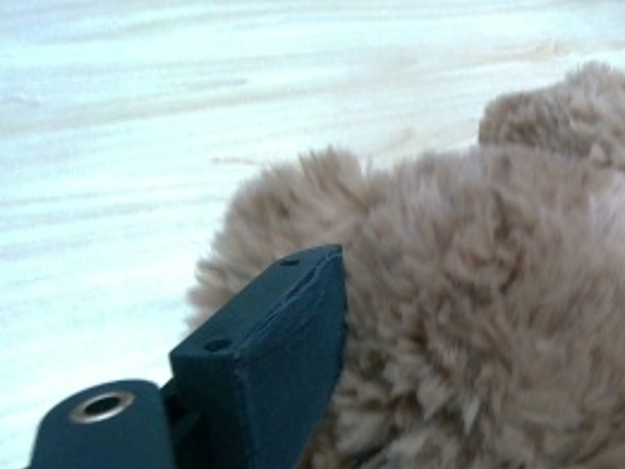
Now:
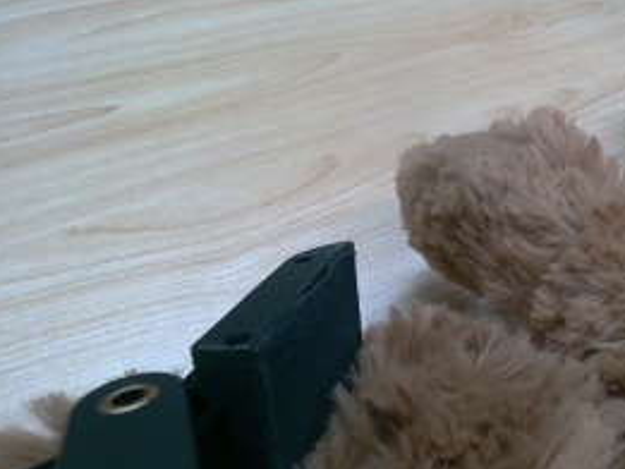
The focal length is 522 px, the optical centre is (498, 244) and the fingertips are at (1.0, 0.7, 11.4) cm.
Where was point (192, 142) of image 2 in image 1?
[305, 109]
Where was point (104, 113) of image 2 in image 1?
[239, 84]
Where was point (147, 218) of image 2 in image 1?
[270, 157]
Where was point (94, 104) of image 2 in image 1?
[232, 77]
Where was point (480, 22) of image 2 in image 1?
[528, 48]
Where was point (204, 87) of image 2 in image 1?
[315, 73]
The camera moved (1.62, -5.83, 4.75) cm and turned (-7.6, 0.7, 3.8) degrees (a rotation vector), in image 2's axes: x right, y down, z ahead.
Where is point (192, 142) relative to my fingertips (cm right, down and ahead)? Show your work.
In image 1: (305, 109)
Lens distortion: small
Without the rotation = (305, 109) rotated by (7.6, -0.7, -3.8) degrees = (278, 45)
Shift in y = 45 - 142 = -97 px
Pixels from centre = 45 - 244 = -199 px
Depth = (focal length * move down - pixels from centre * move ahead) / shift = (522 * (-5.83) - (-199) * 4.75) / (-97) = (-3043.26 - (-945.25)) / (-97) = -2098.01 / (-97) = 21.6 cm
Right of the camera: about -12.8 cm
Down from the camera: about -4.3 cm
From the fingertips = (right, down, depth) - fingertips = (-12.8, -4.3, 21.6) - (1.0, 0.7, 11.4) = (-13.8, -5.0, 10.2) cm
Would closing now pinch that exact spot? no
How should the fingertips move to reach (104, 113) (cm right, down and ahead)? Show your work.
In image 1: (239, 84)
Lens distortion: small
Without the rotation = (239, 84) rotated by (7.6, -0.7, -3.8) degrees = (205, 22)
Shift in x = 205 - 104 = 101 px
Pixels from centre = 205 - 498 = -293 px
Depth = (focal length * move right - pixels from centre * move ahead) / shift = (522 * 1.62 - (-293) * 4.75) / 101 = (845.64 - (-1391.75)) / 101 = 2237.39 / 101 = 22.2 cm
Right of the camera: about -17.0 cm
Down from the camera: about -5.7 cm
From the fingertips = (right, down, depth) - fingertips = (-17.0, -5.7, 22.2) - (1.0, 0.7, 11.4) = (-18.0, -6.4, 10.8) cm
Would closing now pinch that exact spot? no
